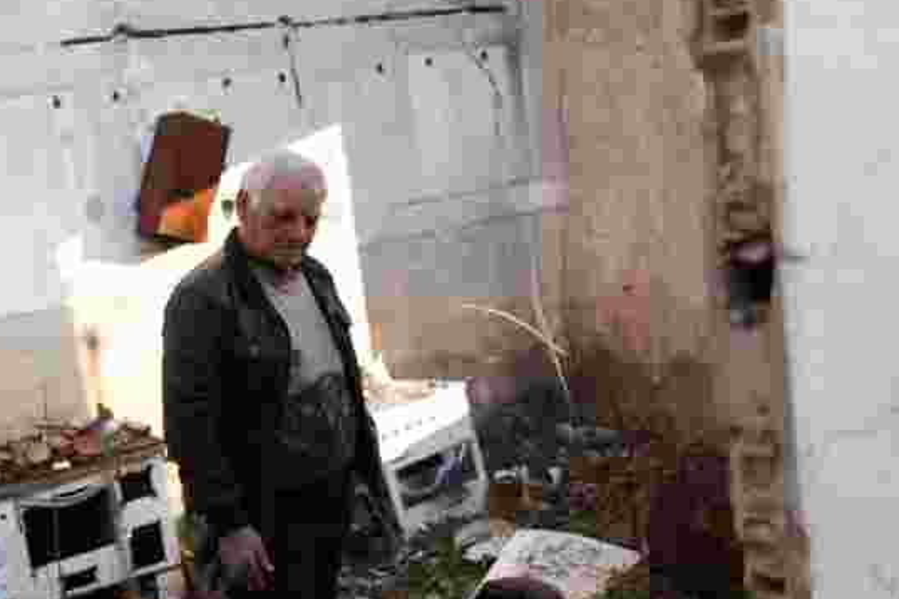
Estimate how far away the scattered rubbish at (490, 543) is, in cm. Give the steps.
Opposite edges: (458, 535), (513, 535)
Physical span ≈ 29.6 cm
Span in pixels = 513 - 458 = 55 px
Focal length ≈ 1190 px
Depth = focal length · physical span / span in pixels = 1190 · 29.6 / 55 = 640.4 cm
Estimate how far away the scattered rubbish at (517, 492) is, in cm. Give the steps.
Opposite edges: (486, 495), (541, 495)
Physical span ≈ 31.6 cm
Span in pixels = 541 - 486 = 55 px
Depth = focal length · physical span / span in pixels = 1190 · 31.6 / 55 = 683.7 cm
